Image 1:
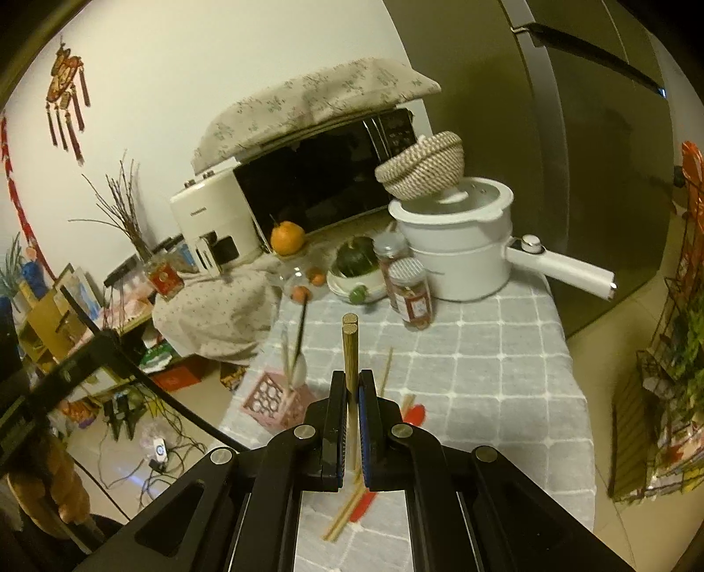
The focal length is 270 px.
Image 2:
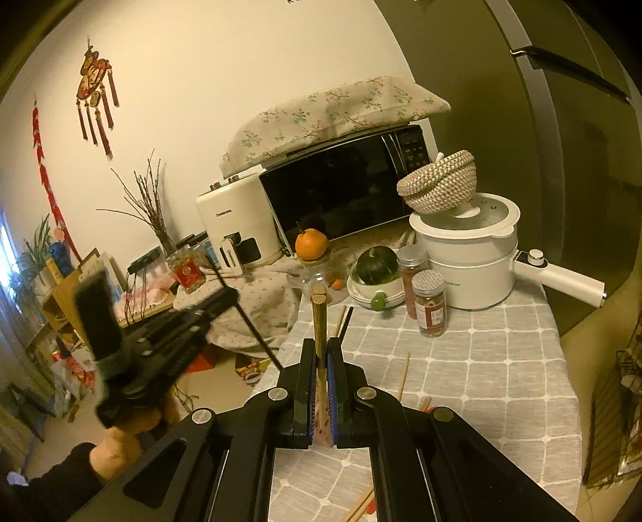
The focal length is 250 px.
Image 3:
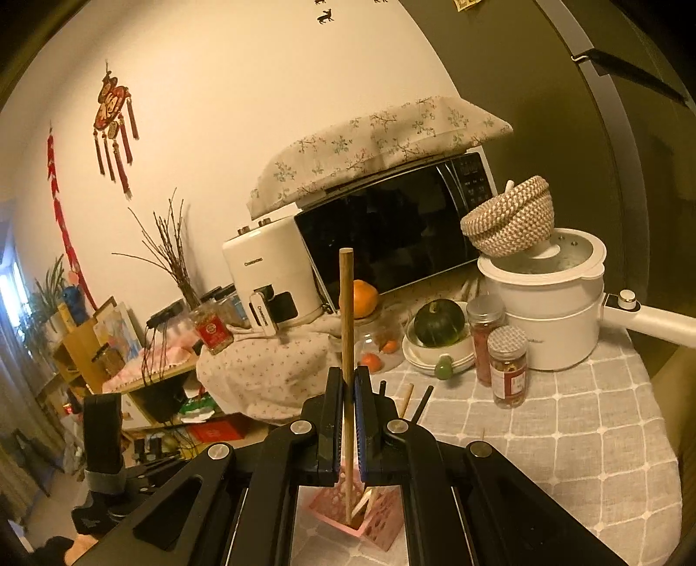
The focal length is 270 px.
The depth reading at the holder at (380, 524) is twenty centimetres.
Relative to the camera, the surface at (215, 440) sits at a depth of ninety-seven centimetres.
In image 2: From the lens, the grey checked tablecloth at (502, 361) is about thirty-one centimetres away.
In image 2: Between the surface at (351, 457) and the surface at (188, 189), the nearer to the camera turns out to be the surface at (351, 457).
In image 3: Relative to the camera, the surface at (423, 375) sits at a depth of forty-nine centimetres.
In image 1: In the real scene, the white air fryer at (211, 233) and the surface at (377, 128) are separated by fifty-one centimetres, point to point.
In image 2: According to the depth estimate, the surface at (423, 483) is four centimetres from the camera.
